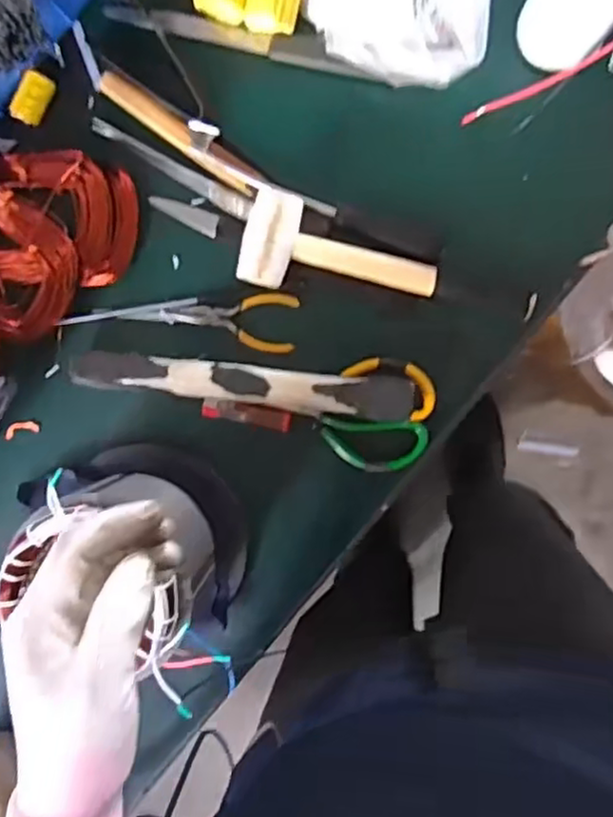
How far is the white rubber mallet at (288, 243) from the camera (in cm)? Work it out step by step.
Endpoints: (243, 230), (433, 293)
Actual size ~ 17.9 cm
Apparent size = sqrt((433 - 243)**2 + (293 - 230)**2) = 200 px
Focal length ~ 690 px
Depth = focal length * actual size / apparent size = 690 * 17.9 / 200 = 61.8 cm
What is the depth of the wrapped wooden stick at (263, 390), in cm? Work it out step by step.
Endpoints: (68, 371), (415, 401)
Actual size ~ 32.3 cm
Apparent size = sqrt((415 - 68)**2 + (401 - 371)**2) = 348 px
Depth = focal length * actual size / apparent size = 690 * 32.3 / 348 = 64.0 cm
